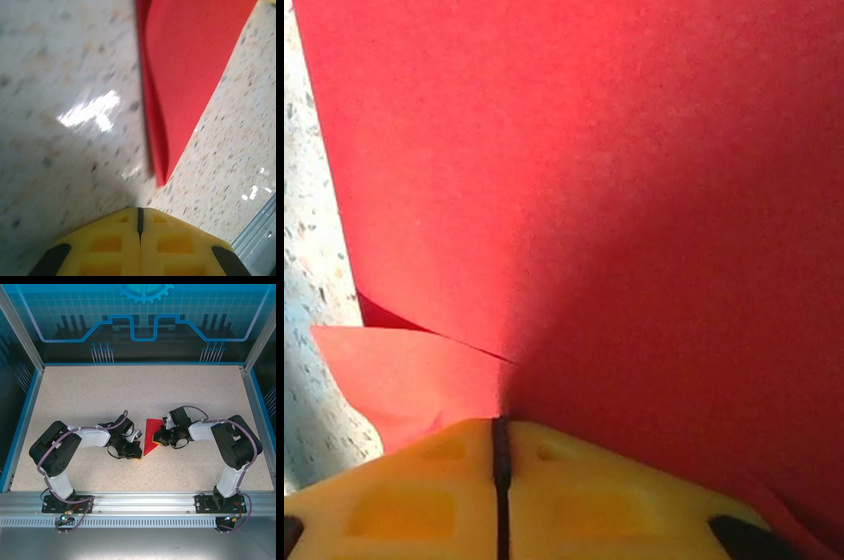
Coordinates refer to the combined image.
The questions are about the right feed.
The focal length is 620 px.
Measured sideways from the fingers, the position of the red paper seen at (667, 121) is 1.5 cm right.
